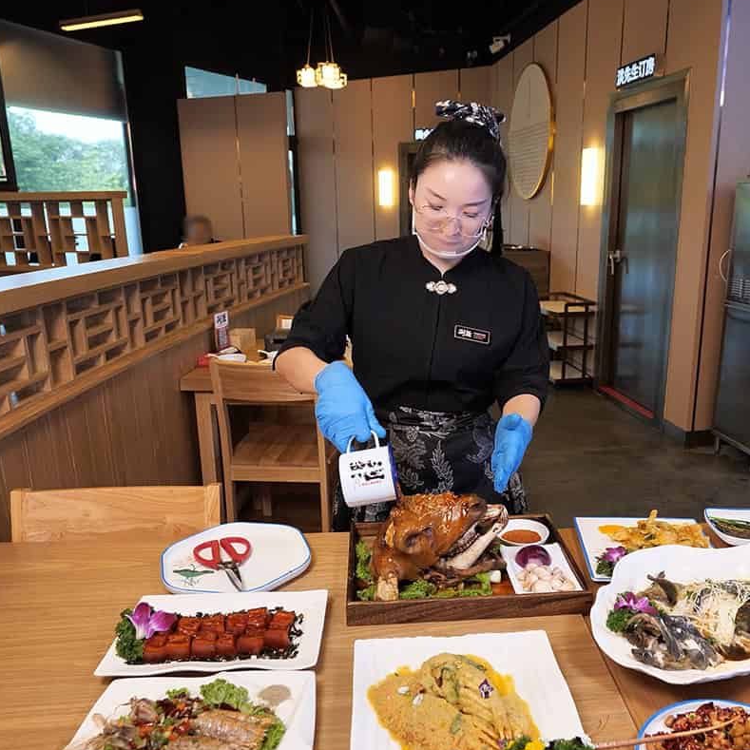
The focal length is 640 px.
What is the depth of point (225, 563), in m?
1.360
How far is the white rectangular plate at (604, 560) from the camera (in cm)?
143.8
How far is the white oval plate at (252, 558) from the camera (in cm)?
133.9
